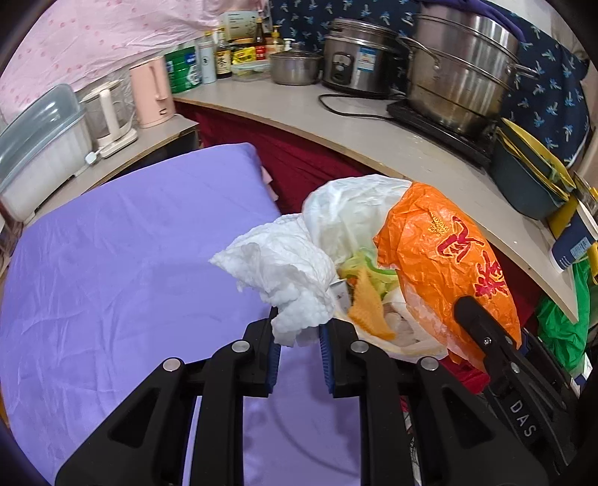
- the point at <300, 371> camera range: 192mm.
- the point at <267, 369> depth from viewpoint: 69mm.
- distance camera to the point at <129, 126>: 519mm.
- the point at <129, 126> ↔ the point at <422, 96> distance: 842mm.
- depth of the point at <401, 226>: 149mm.
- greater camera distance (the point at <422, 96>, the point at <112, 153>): The point at <112, 153>.
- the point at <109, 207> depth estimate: 302mm.
